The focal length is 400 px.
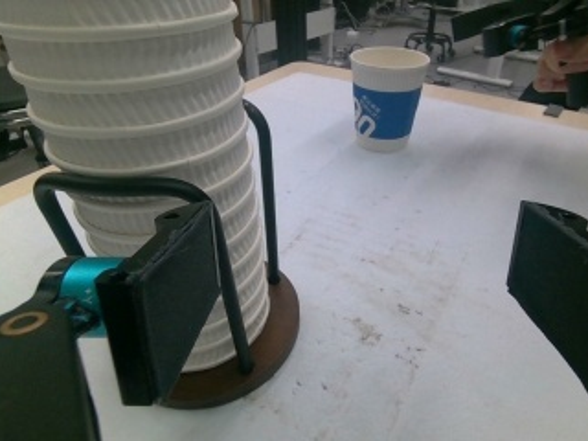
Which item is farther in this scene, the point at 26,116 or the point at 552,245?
the point at 26,116

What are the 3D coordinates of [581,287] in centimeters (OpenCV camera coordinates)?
(5.6, 1.3, 7.3)

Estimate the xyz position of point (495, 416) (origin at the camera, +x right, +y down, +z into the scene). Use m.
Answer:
(0.102, 0.099, 0.192)

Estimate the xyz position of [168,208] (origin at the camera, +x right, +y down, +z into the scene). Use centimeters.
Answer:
(-4.6, -0.4, 15.1)

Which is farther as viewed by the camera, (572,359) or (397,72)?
(397,72)

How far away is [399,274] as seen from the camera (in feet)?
0.90

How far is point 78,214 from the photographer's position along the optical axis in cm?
16.7

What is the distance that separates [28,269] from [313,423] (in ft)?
0.76

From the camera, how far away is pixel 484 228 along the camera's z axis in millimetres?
311

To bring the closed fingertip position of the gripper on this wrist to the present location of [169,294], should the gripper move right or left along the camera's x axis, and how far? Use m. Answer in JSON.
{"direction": "left", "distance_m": 0.044}

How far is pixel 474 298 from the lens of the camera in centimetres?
25.3

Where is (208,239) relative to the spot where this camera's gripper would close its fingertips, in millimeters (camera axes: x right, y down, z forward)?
(-41, -3, -10)

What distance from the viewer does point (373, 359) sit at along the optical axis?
0.22 m

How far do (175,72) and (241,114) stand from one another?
0.04 m

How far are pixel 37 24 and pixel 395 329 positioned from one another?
0.22m

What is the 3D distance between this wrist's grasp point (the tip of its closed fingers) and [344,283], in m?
0.16

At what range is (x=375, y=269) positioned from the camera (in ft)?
0.92

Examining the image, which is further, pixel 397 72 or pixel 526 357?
pixel 397 72

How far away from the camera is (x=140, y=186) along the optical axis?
13.9 cm

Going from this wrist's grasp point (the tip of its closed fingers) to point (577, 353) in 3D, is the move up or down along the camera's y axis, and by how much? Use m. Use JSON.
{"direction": "down", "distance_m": 0.019}

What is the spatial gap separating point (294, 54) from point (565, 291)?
1.48m

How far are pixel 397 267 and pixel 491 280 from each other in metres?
0.07

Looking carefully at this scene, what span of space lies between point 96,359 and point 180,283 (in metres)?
0.18

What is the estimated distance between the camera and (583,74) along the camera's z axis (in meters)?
0.34

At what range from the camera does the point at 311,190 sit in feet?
1.21

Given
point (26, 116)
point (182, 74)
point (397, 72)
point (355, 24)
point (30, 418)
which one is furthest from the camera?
point (355, 24)

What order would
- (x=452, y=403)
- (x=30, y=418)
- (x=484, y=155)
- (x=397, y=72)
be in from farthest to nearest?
(x=484, y=155), (x=397, y=72), (x=452, y=403), (x=30, y=418)
